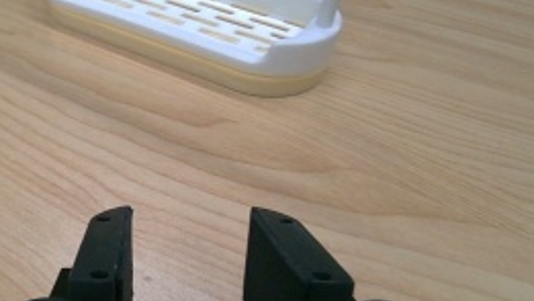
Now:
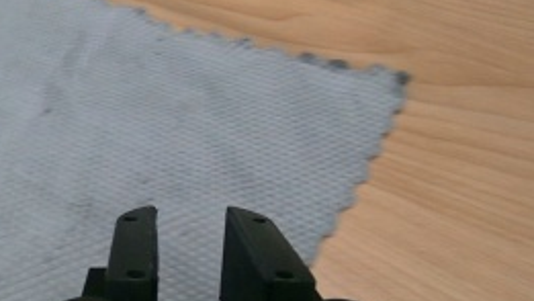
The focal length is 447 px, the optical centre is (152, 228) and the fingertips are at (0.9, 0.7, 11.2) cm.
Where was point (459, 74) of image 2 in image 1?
[383, 201]
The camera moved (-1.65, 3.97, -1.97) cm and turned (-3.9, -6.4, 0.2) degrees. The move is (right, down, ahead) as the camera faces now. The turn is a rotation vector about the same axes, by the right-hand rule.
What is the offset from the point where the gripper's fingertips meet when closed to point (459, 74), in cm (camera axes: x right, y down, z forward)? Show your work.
Match in image 1: (383, 201)
Lens distortion: small
With the camera's turn undone = (383, 201) rotated by (3.9, 6.4, -0.2) degrees = (452, 166)
Parallax in y = 166 - 74 = 92 px
Pixels from centre = 166 - 228 = -62 px
Depth = (focal length * move down - pixels from centre * move ahead) / parallax = (447 * 3.97 - (-62) * (-1.97)) / 92 = (1774.59 - 122.14) / 92 = 1652.45 / 92 = 18.0 cm
Right of the camera: about 12.5 cm
Down from the camera: about -6.3 cm
From the fingertips = (right, down, depth) - fingertips = (12.5, -6.3, 18.0) - (0.9, 0.7, 11.2) = (11.6, -7.0, 6.8) cm
Between the fingers? no
